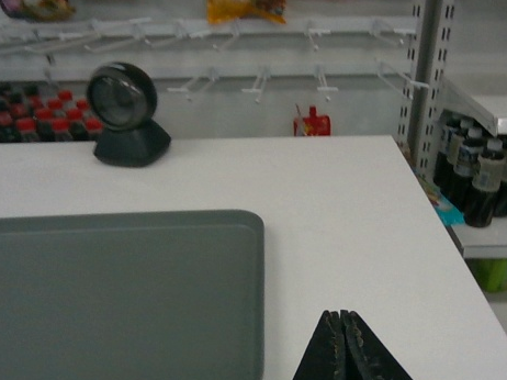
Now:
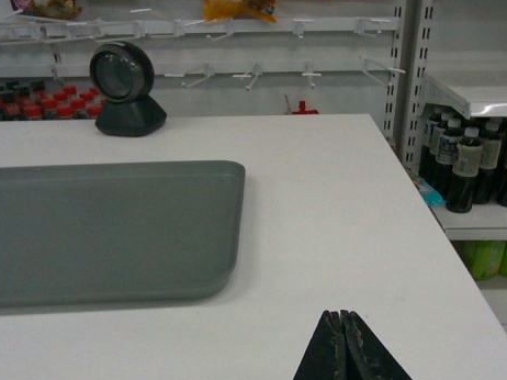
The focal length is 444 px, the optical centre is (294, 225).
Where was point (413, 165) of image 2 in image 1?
[427, 171]
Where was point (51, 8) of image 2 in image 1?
[42, 8]
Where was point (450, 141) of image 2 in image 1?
[470, 152]
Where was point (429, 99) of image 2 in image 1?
[448, 105]
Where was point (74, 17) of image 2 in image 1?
[67, 17]
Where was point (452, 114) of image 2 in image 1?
[473, 123]
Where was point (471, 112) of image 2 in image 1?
[498, 129]
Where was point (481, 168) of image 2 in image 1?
[502, 181]
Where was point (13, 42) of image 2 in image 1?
[3, 43]
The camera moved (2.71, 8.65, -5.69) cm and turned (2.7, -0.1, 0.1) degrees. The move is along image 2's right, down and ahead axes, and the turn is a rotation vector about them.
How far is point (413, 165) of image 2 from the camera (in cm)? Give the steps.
Match in image 1: (427, 171)
Lens distortion: small
Corrected for the turn = (427, 171) rotated by (-2.7, 0.1, -0.1) degrees = (427, 192)
Shift in y = 192 - 165 = 27 px
Pixels from centre = 192 - 225 = -33 px
Depth = (focal length × move down - pixels from centre × move ahead) / shift = (444 × 8.65 - (-33) × (-5.69)) / 27 = (3840.6 - 187.77) / 27 = 3652.83 / 27 = 135.3 cm
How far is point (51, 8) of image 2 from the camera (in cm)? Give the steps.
Match in image 1: (42, 8)
Lens distortion: small
Corrected for the turn = (42, 8) rotated by (-2.7, 0.1, -0.1) degrees = (48, 34)
Shift in y = 34 - 8 = 26 px
Pixels from centre = 34 - 225 = -191 px
Depth = (focal length × move down - pixels from centre × move ahead) / shift = (444 × 8.65 - (-191) × (-5.69)) / 26 = (3840.6 - 1086.79) / 26 = 2753.81 / 26 = 105.9 cm
